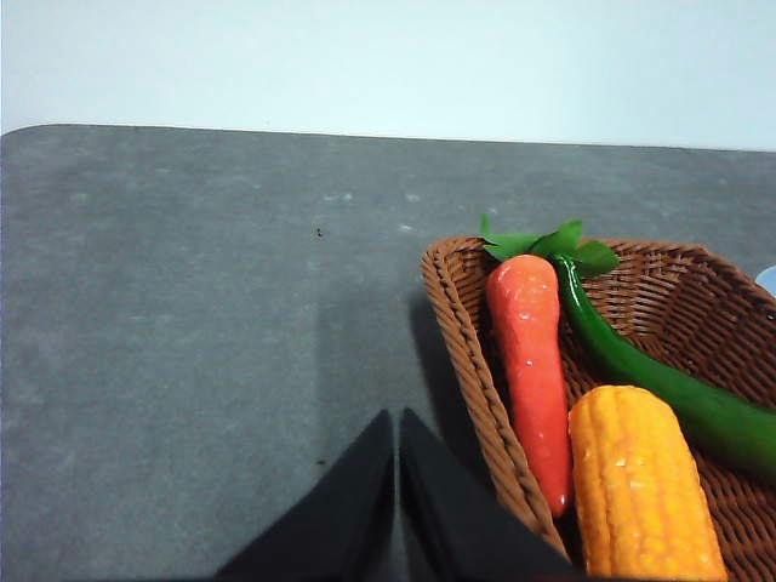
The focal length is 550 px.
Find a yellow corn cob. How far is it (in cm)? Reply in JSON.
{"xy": [643, 509], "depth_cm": 19.1}
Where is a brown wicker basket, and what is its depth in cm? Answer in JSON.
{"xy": [674, 297], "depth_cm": 36.1}
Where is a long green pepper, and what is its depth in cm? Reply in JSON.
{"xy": [725, 424], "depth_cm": 25.9}
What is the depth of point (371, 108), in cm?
71.4
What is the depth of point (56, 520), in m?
0.233
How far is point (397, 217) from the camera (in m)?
0.523
